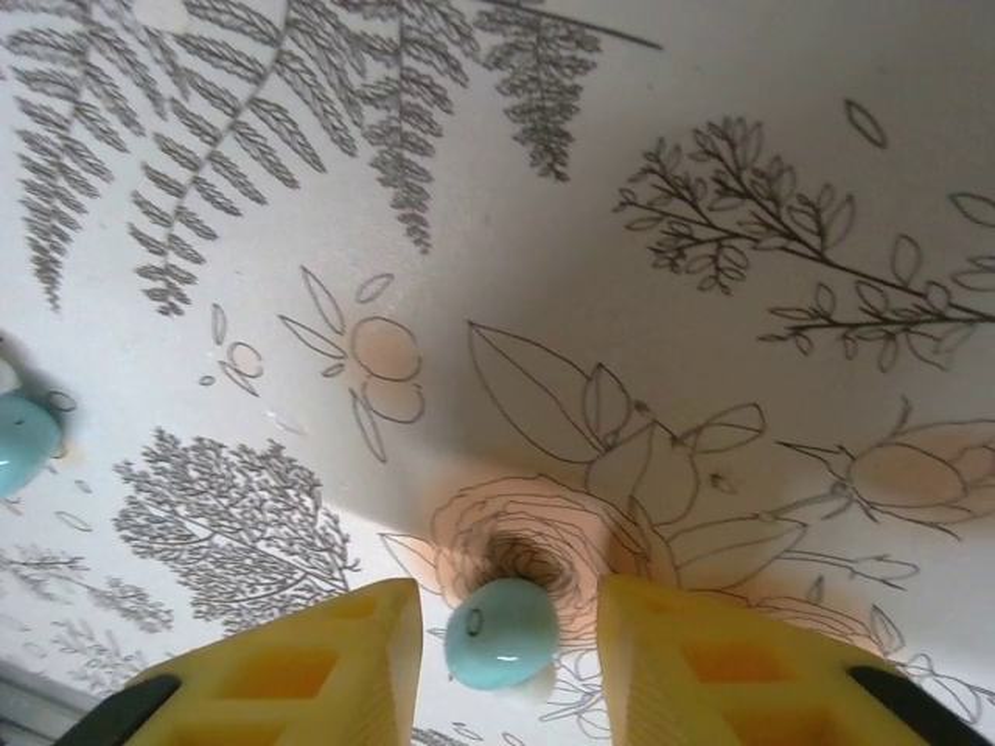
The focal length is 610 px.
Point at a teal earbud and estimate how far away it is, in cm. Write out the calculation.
Location: (501, 634)
Edge pixels: (445, 634), (558, 634)
Span in the image = 558 - 445 = 113 px
Real span ≈ 1.8 cm
Distance from the camera = focal length × real span / span in the image = 610 × 1.8 / 113 = 9.7 cm
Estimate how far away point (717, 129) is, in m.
0.062
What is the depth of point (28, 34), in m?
0.076
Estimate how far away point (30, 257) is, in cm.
9.5
